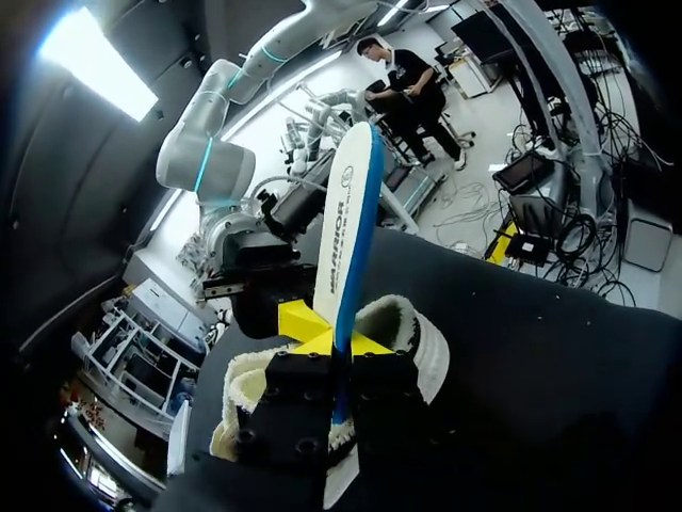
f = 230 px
Q1. I need to know: is point x=392, y=360 nearer the camera than point x=453, y=155 is?
A1. Yes.

Q2. How far away from the viewer does point x=469, y=92 sit? Answer in metres.
A2. 2.59 metres.

Q3. From the camera, how far is point x=168, y=270? Answer in metres.
A3. 3.81 metres.

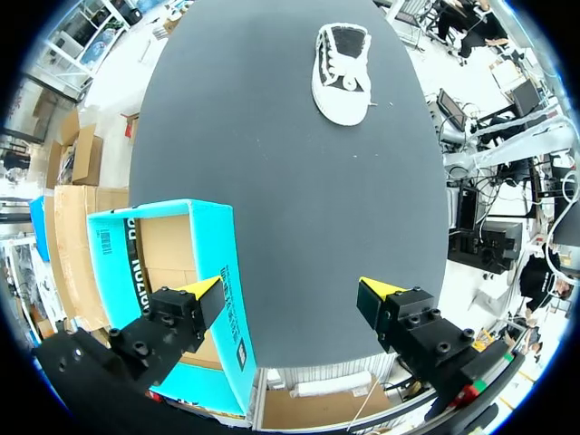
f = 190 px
Q4. How far away from the viewer does point x=256, y=306 sit? Answer in metres.
A4. 0.32 metres.

Q5. From the camera, how far is point x=422, y=94? Answer in metres.
A5. 0.32 metres.

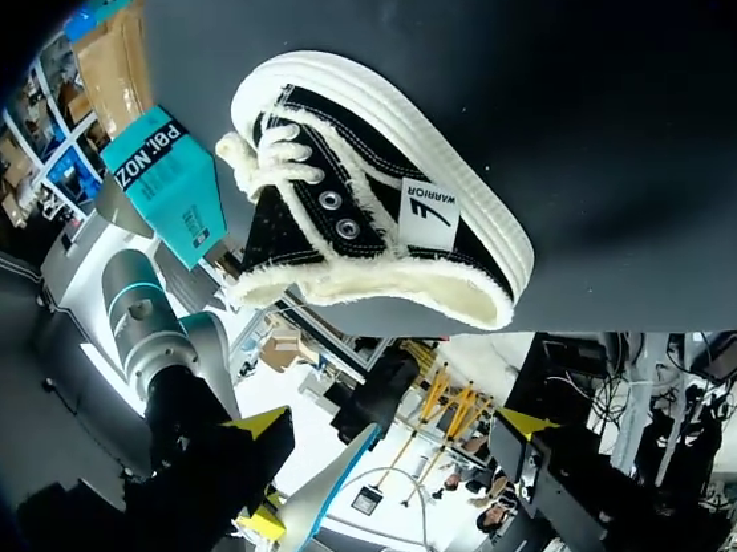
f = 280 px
Q6. How far away from the viewer does point x=499, y=439 sit? Answer in metres.
A6. 0.08 metres.

Q7. From the camera, how far is point x=380, y=397? Answer in metres.
A7. 1.92 metres.

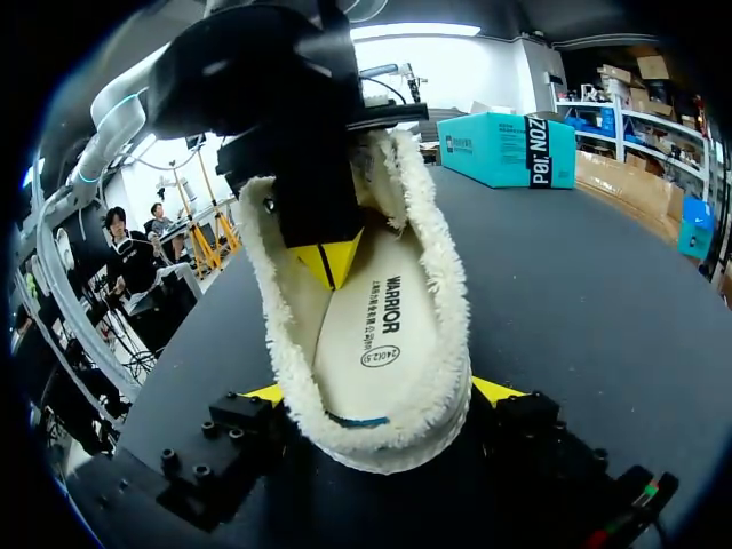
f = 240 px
Q8. How far away from the viewer does point x=447, y=285 sit? Answer in metres.
A8. 0.08 metres.

Q9. From the camera, how far is point x=434, y=110? Answer in metres.
A9. 2.45 metres.

